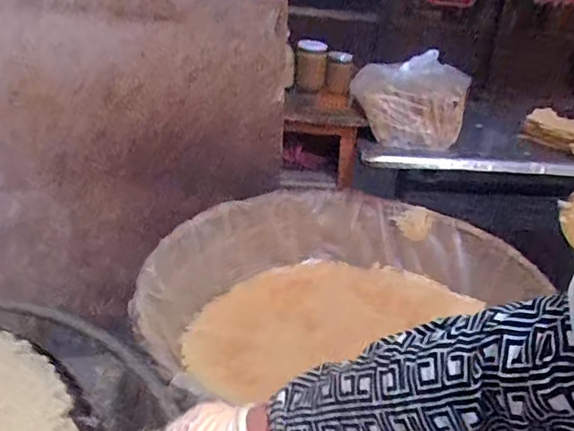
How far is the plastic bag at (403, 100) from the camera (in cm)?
129.6
